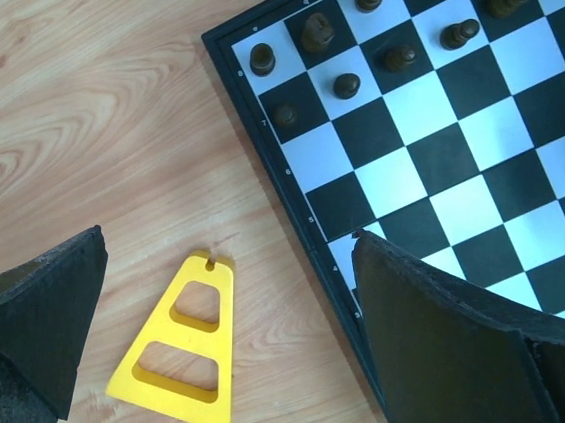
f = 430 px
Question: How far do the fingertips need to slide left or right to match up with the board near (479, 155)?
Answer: 15.7 cm right

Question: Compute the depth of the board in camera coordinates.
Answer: 27.2 cm

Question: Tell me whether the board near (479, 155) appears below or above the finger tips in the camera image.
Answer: above

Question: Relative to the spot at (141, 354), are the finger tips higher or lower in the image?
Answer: higher

